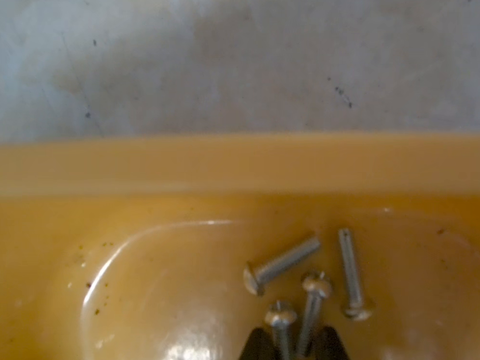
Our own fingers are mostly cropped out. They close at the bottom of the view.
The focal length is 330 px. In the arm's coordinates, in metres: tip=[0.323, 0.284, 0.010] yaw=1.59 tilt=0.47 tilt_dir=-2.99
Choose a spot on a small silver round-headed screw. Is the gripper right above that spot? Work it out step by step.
Small silver round-headed screw: pixel (280, 318)
Spot straight below the gripper: (276, 349)
Error right in the image: about 0.001 m
Error up in the image: about 0.013 m
Image right, in the arm's axes = (cos(yaw), sin(yaw)) = (cos(1.59), sin(1.59)) = (-0.019, 1.000)
Image up, in the arm's axes = (-sin(yaw), cos(yaw)) = (-1.000, -0.019)
Move = error right * image right + error up * image up = 0.001 * (-0.019, 1.000) + 0.013 * (-1.000, -0.019) = (-0.013, 0.001) m
Goal = tip + move = (0.323, 0.284) + (-0.013, 0.001) = (0.310, 0.285) m
Distance to move = sqrt((-0.013)^2 + 0.001^2) = 0.013 m
Lined up (within 0.02 m)? 0.013 < 0.02, so yes
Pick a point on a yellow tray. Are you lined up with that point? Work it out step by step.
Yellow tray: pixel (87, 295)
Spot straight below the gripper: (276, 349)
Error right in the image: about -0.054 m
Error up in the image: about 0.015 m
Image right, in the arm's axes = (cos(yaw), sin(yaw)) = (cos(1.59), sin(1.59)) = (-0.019, 1.000)
Image up, in the arm's axes = (-sin(yaw), cos(yaw)) = (-1.000, -0.019)
Move = error right * image right + error up * image up = -0.054 * (-0.019, 1.000) + 0.015 * (-1.000, -0.019) = (-0.014, -0.054) m
Goal = tip + move = (0.323, 0.284) + (-0.014, -0.054) = (0.309, 0.230) m
Distance to move = sqrt((-0.014)^2 + (-0.054)^2) = 0.056 m
Lined up (within 0.02 m)? 0.056 >= 0.02, so no
